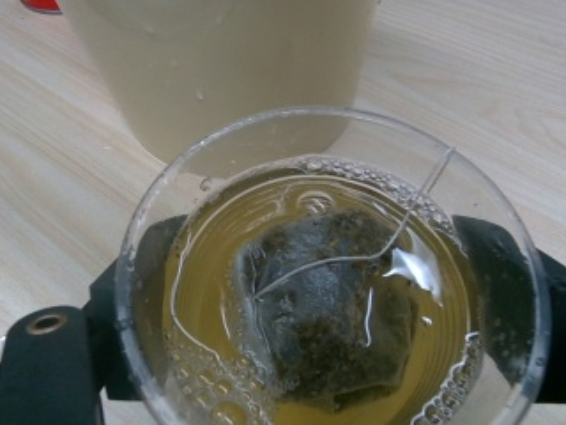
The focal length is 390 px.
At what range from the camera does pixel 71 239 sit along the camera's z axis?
17.2cm

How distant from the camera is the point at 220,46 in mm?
131

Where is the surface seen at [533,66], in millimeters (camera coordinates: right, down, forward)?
(165, -96, 250)

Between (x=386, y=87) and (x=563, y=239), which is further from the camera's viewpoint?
(x=386, y=87)

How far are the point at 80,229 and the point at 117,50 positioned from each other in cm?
8.1

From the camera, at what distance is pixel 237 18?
12.2 centimetres

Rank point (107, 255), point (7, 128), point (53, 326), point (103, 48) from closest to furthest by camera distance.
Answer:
point (53, 326) → point (103, 48) → point (107, 255) → point (7, 128)

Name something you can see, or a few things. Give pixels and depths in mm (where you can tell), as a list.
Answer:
- cream container (221, 61): 136 mm
- dark tea bag (328, 326)
- clear glass (328, 273)

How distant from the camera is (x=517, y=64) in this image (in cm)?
25.1

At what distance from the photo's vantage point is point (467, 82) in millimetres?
239

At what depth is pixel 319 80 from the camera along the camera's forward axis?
15.8cm

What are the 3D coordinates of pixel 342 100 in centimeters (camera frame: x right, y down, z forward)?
(2.9, -5.4, 18.5)

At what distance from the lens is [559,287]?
0.070m

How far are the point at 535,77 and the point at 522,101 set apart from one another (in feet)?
0.098

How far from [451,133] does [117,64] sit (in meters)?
0.172

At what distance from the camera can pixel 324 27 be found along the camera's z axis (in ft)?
0.446

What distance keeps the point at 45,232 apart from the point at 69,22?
9.0 cm

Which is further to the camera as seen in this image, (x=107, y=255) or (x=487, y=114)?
(x=487, y=114)
